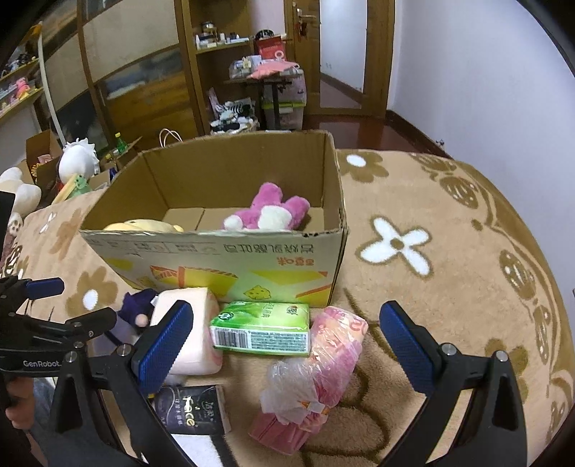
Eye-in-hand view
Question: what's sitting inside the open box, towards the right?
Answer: It's a pink plush toy.

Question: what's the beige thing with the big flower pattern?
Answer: a floral blanket or cloth

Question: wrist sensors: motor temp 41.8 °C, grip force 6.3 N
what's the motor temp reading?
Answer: The motor temp is 41.8 °C.

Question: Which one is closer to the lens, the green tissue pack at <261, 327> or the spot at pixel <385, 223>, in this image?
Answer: The green tissue pack at <261, 327>.

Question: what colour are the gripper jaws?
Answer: The gripper jaws are black with some blue on them.

